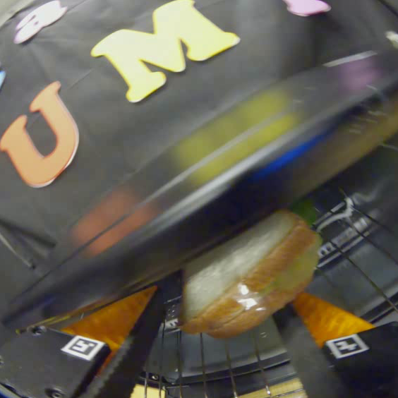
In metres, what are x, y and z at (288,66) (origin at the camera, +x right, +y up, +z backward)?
(0.218, 0.393, -0.465)

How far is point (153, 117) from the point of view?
546mm

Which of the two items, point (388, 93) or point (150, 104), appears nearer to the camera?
point (388, 93)

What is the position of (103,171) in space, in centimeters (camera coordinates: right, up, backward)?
(-26.1, 8.8, -58.9)

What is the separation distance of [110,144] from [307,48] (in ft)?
2.00

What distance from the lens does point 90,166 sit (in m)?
0.58

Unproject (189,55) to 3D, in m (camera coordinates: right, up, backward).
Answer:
(-0.035, 0.422, -0.486)

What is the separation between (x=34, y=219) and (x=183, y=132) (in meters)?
0.57

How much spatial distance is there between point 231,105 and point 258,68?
0.14m

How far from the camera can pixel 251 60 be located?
0.47 m

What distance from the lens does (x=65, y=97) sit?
530 millimetres

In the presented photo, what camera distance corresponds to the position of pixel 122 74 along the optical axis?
0.51m

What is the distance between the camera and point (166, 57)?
19.37 inches

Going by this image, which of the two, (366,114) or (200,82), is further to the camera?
(200,82)

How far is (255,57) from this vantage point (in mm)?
470

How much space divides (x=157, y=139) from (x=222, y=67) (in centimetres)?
27.3

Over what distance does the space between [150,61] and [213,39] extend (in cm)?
17.6

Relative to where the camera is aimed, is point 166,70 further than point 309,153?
Yes

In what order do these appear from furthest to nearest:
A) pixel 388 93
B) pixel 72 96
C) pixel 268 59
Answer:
pixel 72 96
pixel 268 59
pixel 388 93

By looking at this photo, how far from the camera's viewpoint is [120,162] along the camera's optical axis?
0.58 meters

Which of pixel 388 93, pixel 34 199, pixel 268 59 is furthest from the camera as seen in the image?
pixel 34 199

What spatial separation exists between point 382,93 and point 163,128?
0.55 m

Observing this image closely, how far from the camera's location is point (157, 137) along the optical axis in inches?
22.09
